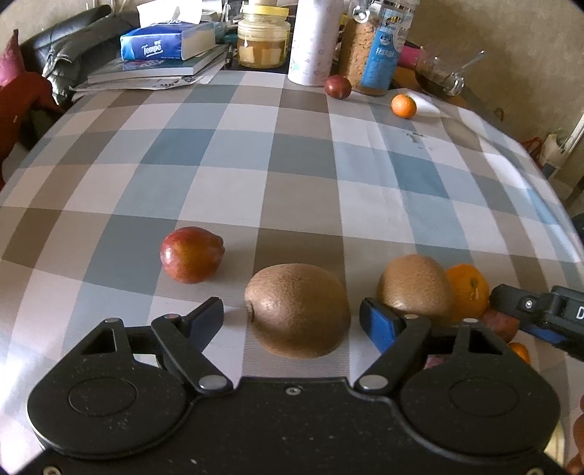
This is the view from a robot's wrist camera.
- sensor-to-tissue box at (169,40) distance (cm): 31.8
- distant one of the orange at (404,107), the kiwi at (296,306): orange
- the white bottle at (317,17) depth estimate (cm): 27.2
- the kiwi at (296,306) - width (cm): 4.8
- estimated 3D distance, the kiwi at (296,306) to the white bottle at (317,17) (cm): 35.9
